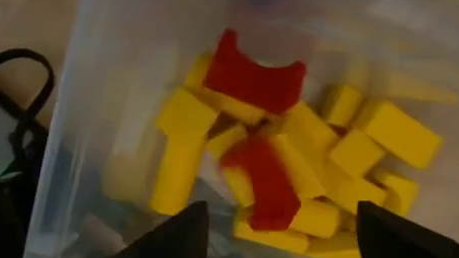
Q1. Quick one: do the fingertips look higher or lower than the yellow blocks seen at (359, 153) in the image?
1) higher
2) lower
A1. 2

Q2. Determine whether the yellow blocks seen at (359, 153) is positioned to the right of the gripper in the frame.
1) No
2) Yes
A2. 2

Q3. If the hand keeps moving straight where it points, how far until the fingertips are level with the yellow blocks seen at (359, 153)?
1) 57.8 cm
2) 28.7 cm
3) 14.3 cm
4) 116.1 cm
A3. 3

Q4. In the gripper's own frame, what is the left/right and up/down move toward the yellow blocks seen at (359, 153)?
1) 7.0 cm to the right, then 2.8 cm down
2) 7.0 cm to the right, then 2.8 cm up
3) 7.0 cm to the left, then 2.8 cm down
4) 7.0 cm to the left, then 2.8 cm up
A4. 1

